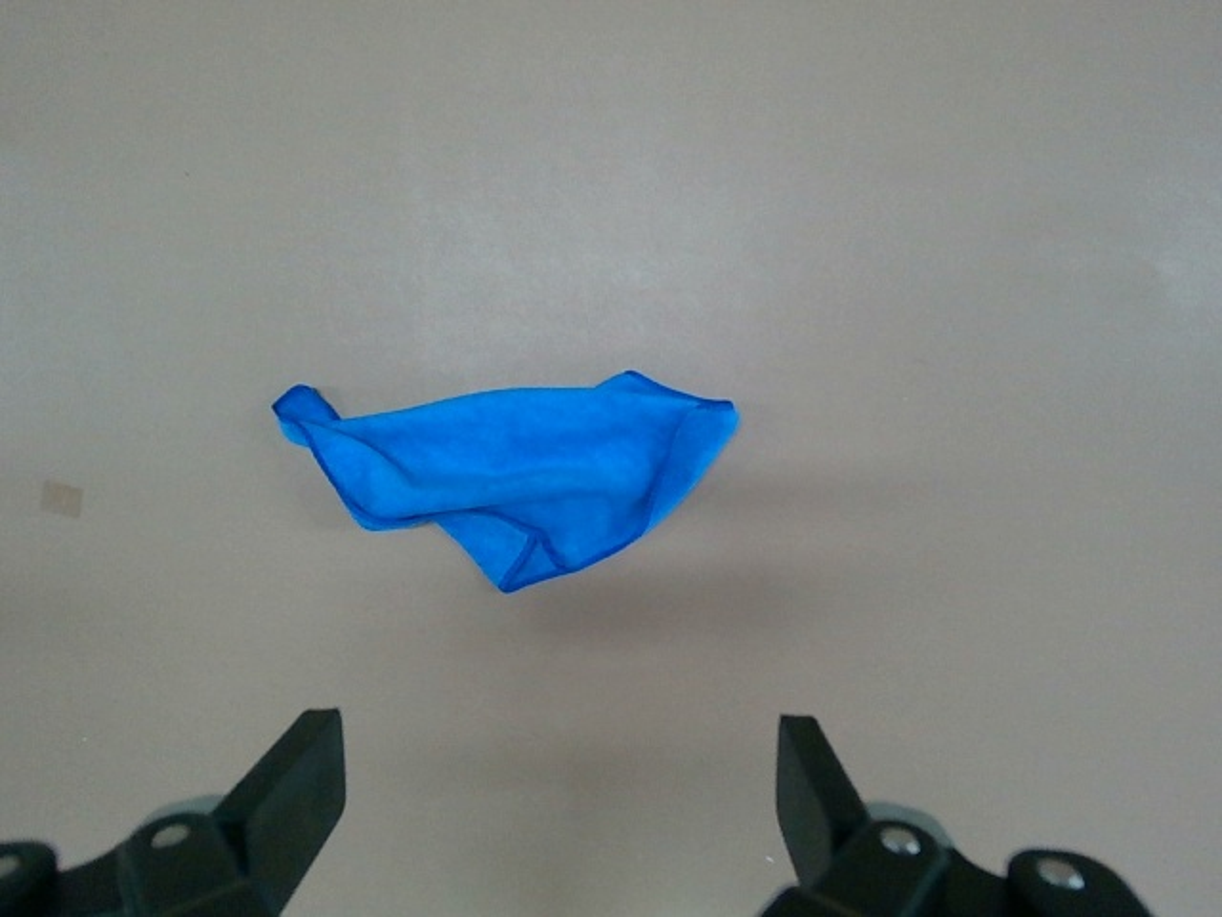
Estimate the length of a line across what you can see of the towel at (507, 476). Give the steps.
Real size ~ 15.1 cm
Opposite edges: (504, 390), (513, 591)
Size in the image = sqrt((513 - 504)**2 + (591 - 390)**2) = 201 px
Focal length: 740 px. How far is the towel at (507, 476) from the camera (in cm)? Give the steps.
Distance from the camera = focal length * real size / size in the image = 740 * 15.1 / 201 = 55.6 cm
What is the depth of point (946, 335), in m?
0.551
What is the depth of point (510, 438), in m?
0.547
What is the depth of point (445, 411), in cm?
54.7
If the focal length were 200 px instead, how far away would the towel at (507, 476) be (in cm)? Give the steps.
Distance from the camera = focal length * real size / size in the image = 200 * 15.1 / 201 = 15.0 cm
